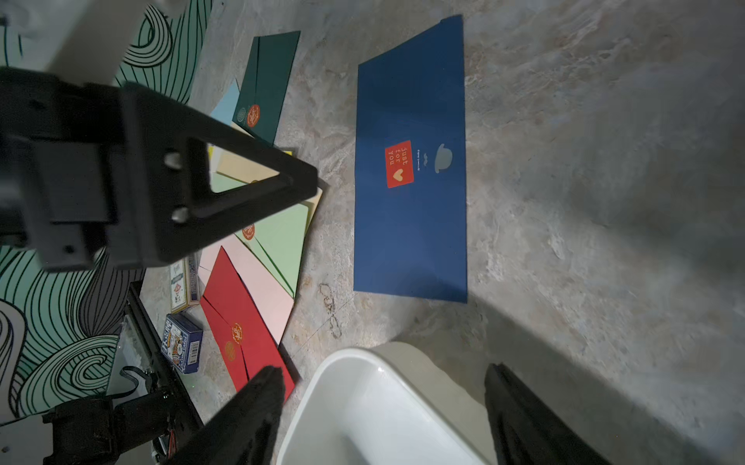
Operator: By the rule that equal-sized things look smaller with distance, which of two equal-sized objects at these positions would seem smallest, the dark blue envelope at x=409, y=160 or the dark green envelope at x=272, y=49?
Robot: The dark green envelope.
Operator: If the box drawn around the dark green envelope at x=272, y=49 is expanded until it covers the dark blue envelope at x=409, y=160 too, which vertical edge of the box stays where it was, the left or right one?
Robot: Left.
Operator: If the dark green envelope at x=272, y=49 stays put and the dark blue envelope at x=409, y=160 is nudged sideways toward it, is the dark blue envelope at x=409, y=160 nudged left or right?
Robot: Left.
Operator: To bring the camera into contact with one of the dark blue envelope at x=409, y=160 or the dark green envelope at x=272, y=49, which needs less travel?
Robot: The dark blue envelope.
